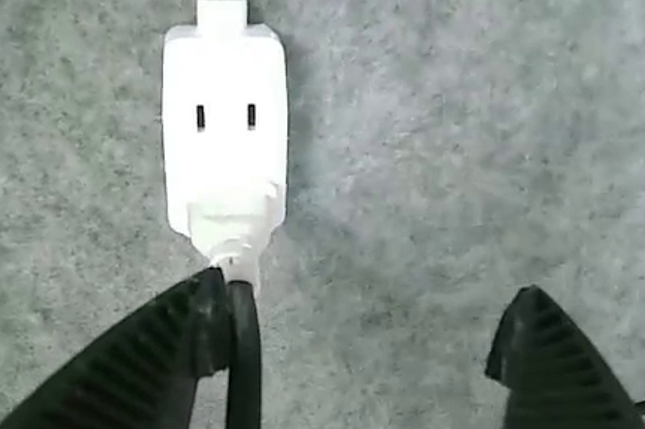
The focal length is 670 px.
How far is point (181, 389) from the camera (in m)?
0.104
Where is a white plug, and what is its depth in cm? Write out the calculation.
Position in the image: (223, 65)
Edge pixels: (163, 142), (286, 142)
Apparent size = 286 - 163 = 123 px
Real size ≈ 2.8 cm
Distance from the camera = focal length · real size / apparent size = 670 · 2.8 / 123 = 15.3 cm
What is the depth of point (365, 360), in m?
0.217
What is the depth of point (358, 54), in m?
0.176
